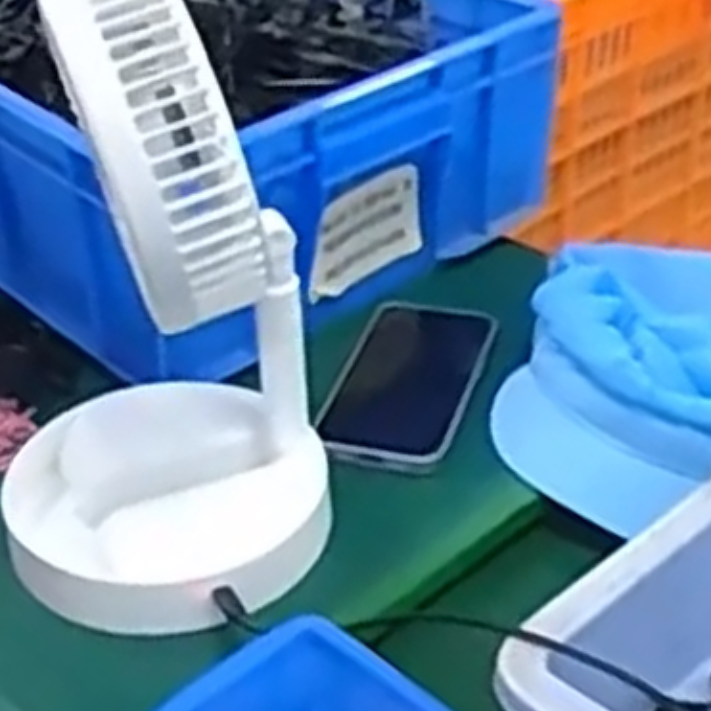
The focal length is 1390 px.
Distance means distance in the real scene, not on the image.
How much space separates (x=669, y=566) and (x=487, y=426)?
0.196m

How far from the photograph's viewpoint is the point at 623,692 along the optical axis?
1.961 feet

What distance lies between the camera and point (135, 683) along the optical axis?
0.615m

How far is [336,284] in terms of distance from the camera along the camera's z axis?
0.852m

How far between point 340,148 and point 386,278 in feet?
0.407

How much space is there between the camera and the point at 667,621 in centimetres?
59.9

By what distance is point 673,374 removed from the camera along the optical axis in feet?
2.438

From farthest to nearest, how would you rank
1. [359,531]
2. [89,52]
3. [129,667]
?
1. [359,531]
2. [129,667]
3. [89,52]

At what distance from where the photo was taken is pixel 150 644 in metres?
0.631

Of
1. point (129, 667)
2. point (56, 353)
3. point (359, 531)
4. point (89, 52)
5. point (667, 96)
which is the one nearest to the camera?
point (89, 52)

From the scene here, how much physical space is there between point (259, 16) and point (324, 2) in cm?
4.6

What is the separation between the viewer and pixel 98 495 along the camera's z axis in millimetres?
702

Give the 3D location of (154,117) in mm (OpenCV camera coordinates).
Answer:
(-78, -91, 526)

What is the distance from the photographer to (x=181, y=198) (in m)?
0.531

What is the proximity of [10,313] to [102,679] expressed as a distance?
29.7 cm

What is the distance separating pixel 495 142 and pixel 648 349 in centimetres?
19.0

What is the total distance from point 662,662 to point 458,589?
0.427 feet

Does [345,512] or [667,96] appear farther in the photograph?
[667,96]

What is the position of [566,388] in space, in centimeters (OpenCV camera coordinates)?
(11.1, 1.7, 75.2)

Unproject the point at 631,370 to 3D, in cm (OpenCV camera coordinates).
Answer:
(14.2, 0.7, 73.2)

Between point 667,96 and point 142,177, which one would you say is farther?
point 667,96

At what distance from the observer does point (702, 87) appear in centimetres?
141.0

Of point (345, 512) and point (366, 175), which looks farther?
point (366, 175)
